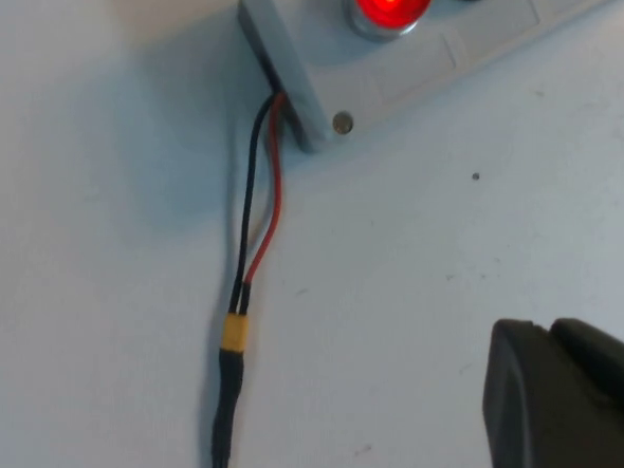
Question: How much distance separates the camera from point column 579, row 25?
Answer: Roughly 29.2 cm from the viewpoint.

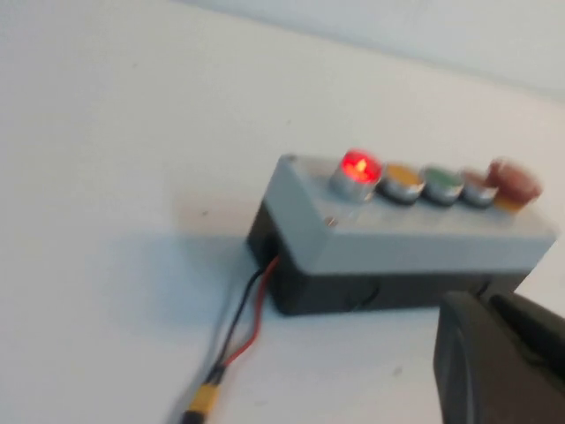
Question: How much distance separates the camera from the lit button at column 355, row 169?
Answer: Roughly 30.6 cm from the viewpoint.

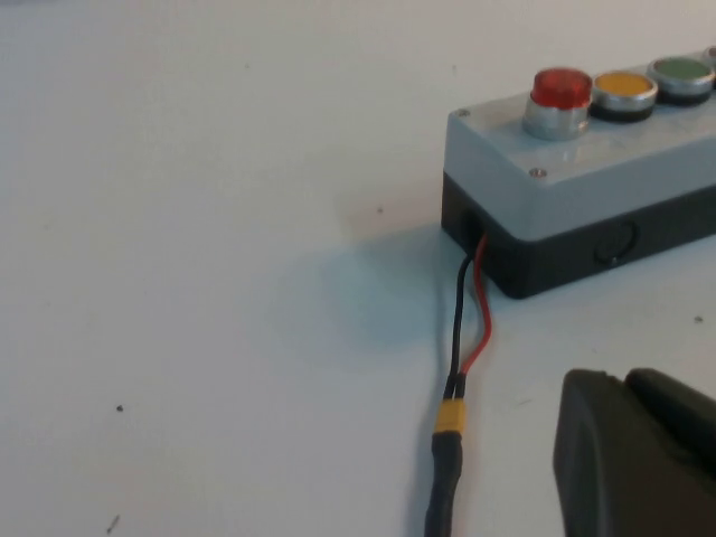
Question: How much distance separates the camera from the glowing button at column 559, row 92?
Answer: Roughly 27.9 cm from the viewpoint.

